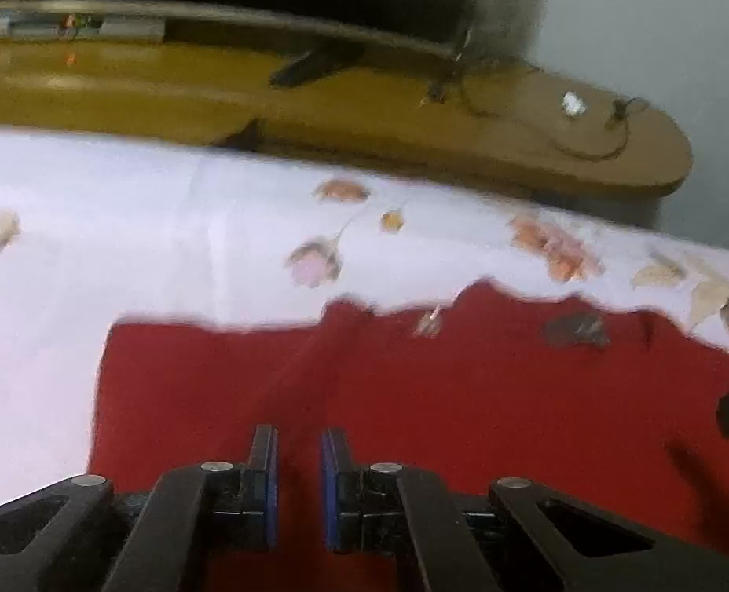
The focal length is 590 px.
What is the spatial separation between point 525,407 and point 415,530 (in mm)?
182

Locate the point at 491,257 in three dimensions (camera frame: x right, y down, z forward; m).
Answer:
(0.077, -0.023, 0.354)

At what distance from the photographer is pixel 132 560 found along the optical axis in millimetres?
68

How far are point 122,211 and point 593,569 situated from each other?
0.31 meters

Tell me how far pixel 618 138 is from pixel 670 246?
0.46 m

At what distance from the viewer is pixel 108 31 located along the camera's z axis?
705 mm

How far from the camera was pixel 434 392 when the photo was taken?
0.24 metres

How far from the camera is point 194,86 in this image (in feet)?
2.13

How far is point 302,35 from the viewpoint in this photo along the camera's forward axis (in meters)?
0.74

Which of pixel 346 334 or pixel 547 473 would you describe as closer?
pixel 547 473

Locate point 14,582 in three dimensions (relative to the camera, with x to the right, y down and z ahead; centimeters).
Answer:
(-4.2, 3.5, 5.7)

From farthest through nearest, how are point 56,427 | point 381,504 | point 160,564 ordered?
1. point 56,427
2. point 381,504
3. point 160,564

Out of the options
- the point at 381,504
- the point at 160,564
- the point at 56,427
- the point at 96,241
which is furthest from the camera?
the point at 96,241

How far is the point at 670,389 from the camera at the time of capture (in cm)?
28.0

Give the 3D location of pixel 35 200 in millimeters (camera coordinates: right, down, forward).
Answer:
(-188, -56, 301)

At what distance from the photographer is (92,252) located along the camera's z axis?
0.925 ft

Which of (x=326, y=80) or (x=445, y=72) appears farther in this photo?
(x=445, y=72)

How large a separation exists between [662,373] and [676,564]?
25.3cm

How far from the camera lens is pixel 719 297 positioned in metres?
0.39

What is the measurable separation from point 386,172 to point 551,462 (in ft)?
1.61

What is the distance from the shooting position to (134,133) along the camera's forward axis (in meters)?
0.58

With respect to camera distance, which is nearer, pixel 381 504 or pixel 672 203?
pixel 381 504

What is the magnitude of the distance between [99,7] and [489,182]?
1.836 feet
